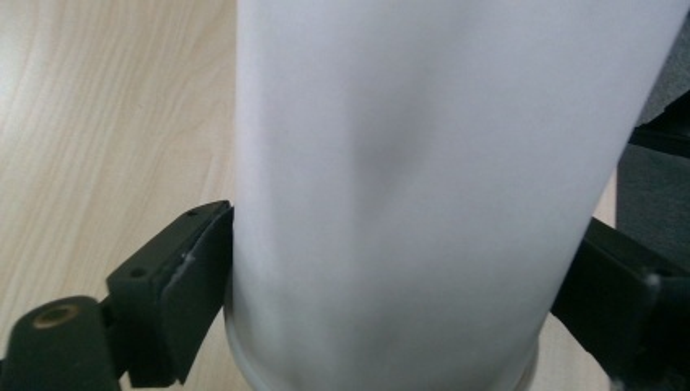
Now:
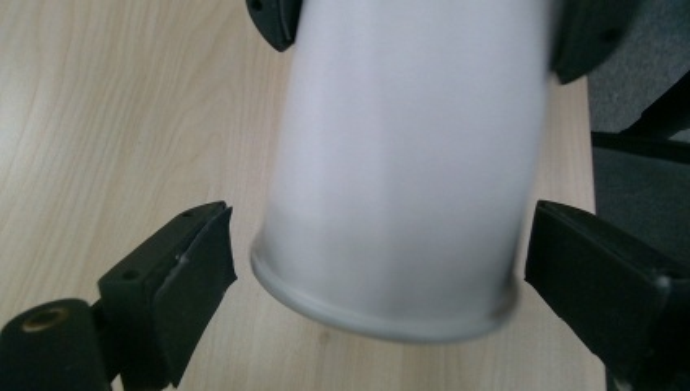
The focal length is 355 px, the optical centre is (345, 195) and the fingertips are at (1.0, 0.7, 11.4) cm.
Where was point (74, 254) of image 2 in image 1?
[68, 221]
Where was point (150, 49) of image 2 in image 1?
[154, 5]
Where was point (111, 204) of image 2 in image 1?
[109, 169]
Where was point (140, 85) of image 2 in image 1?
[143, 44]
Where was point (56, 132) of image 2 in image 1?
[52, 90]
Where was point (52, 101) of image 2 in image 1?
[49, 56]
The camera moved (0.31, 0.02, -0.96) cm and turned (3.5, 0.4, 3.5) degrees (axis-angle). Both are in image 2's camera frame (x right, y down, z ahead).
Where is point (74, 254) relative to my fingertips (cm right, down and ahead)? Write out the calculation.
Same point in image 1: (68, 221)
Lens distortion: small
With the camera's turn undone = (68, 221) rotated by (-3.5, -0.4, -3.5) degrees = (65, 260)
Shift in x = 65 - 74 = -9 px, too small to triangulate
Estimated depth: about 20.1 cm
Right of the camera: about -15.6 cm
Down from the camera: about 3.4 cm
From the fingertips = (right, down, depth) - fingertips = (-15.6, 3.4, 20.1) - (1.0, 0.7, 11.4) = (-16.6, 2.7, 8.7) cm
If I closed now, would that point be between the fingertips? no
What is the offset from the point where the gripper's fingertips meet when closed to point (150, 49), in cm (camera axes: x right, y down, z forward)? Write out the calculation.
Same point in image 1: (154, 5)
Lens distortion: small
With the camera's turn undone = (154, 5) rotated by (-3.5, -0.4, -3.5) degrees = (146, 43)
Shift in y = 43 - 49 = -6 px, too small to triangulate
Estimated depth: about 23.6 cm
Right of the camera: about -13.1 cm
Down from the camera: about -9.8 cm
From the fingertips = (right, down, depth) - fingertips = (-13.1, -9.8, 23.6) - (1.0, 0.7, 11.4) = (-14.1, -10.5, 12.2) cm
If I closed now, would that point be between the fingertips? no
